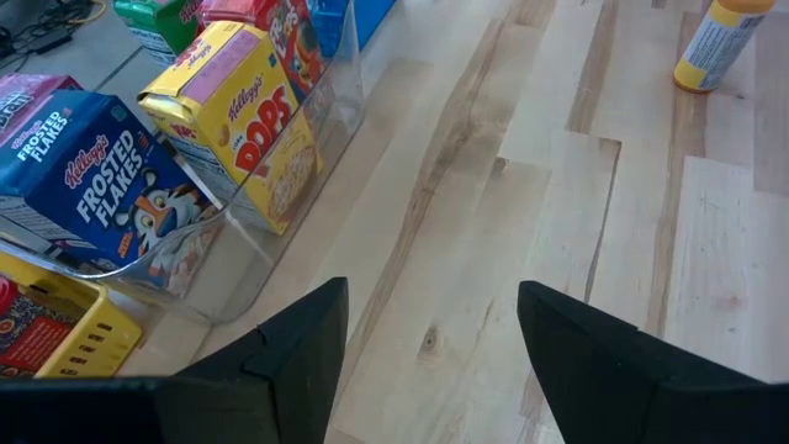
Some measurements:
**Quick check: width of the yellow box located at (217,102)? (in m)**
About 0.076m.

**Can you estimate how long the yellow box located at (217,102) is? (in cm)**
Probably 12.0cm.

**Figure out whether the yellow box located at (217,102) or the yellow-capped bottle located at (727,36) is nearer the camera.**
The yellow box is closer to the camera.

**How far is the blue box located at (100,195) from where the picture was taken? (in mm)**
213mm.

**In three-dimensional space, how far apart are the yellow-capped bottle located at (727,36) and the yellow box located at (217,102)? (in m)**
That's roughly 0.352m.

